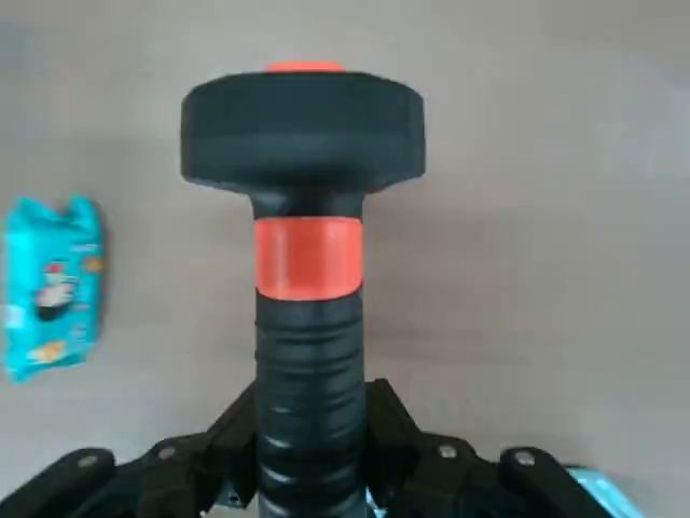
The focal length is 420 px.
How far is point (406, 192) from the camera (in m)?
0.316
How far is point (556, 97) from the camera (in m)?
0.305
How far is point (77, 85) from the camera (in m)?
0.286
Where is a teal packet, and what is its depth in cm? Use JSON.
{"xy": [54, 247], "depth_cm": 27.3}
